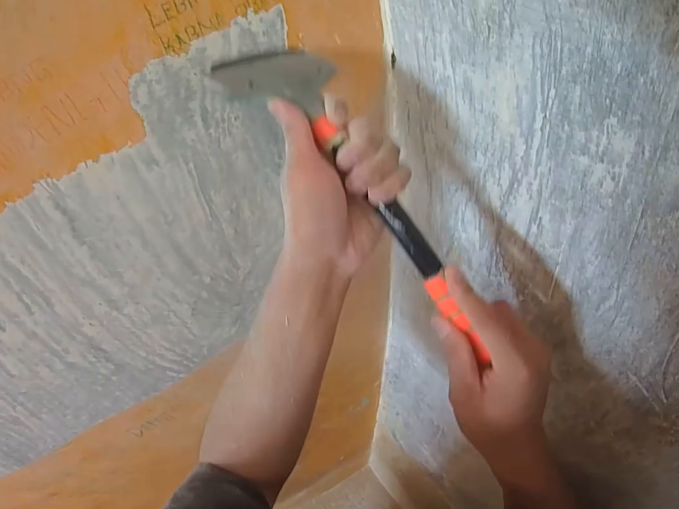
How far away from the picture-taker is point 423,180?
0.403 m

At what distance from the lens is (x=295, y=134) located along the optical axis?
10.03 inches

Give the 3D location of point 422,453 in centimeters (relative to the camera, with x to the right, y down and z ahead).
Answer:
(22.0, 47.3, 86.1)

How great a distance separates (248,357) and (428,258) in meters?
0.157

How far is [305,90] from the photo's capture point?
0.860 feet

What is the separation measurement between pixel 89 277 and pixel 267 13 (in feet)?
0.852

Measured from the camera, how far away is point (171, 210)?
30.4 cm

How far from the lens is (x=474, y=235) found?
1.224 feet

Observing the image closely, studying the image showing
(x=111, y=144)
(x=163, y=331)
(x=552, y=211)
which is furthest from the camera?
(x=163, y=331)

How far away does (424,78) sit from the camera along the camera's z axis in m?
0.317

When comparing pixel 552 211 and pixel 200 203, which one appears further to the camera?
pixel 200 203

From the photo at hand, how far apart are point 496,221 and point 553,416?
222 mm

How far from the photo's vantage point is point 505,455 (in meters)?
0.250

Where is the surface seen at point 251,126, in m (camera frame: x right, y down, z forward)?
(-0.069, -0.106, 0.307)

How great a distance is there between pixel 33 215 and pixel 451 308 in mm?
315

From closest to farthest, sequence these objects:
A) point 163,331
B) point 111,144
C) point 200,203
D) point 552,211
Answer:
1. point 111,144
2. point 552,211
3. point 200,203
4. point 163,331

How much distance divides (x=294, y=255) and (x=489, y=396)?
0.168 meters

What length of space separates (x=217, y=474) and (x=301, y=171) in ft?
0.865

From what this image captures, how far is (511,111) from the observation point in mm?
260

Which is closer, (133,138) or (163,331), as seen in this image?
(133,138)

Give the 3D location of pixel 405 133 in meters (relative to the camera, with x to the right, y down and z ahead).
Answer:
(0.069, -0.122, 0.382)

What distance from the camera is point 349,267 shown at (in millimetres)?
288
